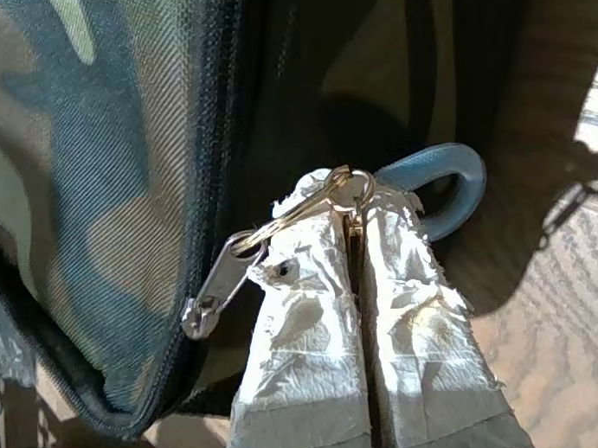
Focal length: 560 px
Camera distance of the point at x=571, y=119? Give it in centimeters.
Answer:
It's roughly 22.9 cm from the lens.
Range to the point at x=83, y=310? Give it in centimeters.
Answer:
19.7 cm or so.
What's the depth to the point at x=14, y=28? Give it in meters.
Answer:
Roughly 0.183 m.
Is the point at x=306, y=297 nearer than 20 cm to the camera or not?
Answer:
Yes
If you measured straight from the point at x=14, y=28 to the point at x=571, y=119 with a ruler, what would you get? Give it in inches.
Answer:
approx 8.3 in
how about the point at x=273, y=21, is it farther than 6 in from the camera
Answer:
No
